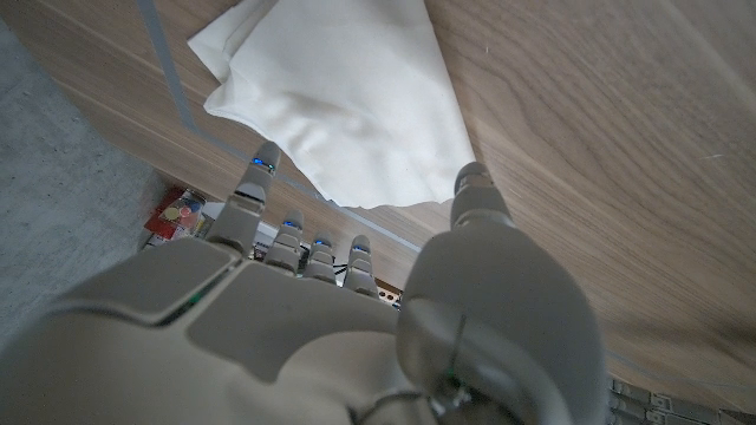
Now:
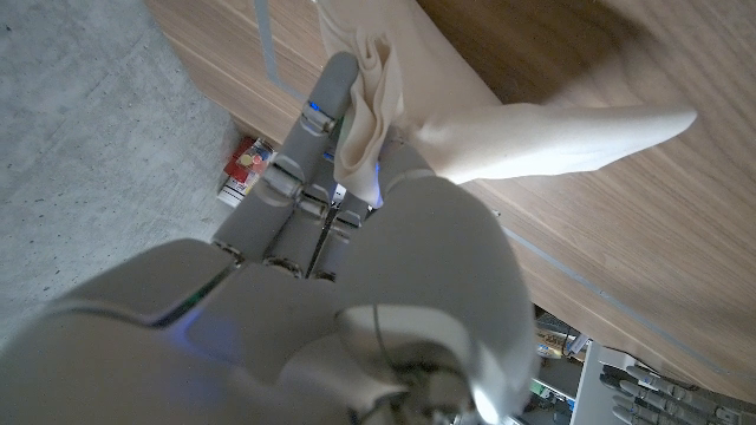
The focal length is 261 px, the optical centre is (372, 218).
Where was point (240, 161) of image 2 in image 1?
[164, 215]
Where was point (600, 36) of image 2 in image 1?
[498, 82]
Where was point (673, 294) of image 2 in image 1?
[602, 311]
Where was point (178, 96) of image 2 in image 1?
[78, 147]
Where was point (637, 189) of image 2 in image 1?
[555, 219]
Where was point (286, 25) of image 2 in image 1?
[195, 71]
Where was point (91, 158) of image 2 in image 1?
out of view
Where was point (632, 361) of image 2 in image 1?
hidden
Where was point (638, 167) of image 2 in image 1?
[552, 199]
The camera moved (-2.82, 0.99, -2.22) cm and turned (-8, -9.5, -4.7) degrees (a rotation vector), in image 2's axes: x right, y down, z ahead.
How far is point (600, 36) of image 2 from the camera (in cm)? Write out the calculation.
Same point in image 1: (498, 82)
Lens distortion: small, but non-square pixels can throw off triangulation
Depth ≈ 17.6 cm
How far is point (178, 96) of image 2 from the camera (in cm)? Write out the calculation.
Same point in image 1: (78, 147)
Lens distortion: small, but non-square pixels can throw off triangulation
Depth ≈ 58.1 cm
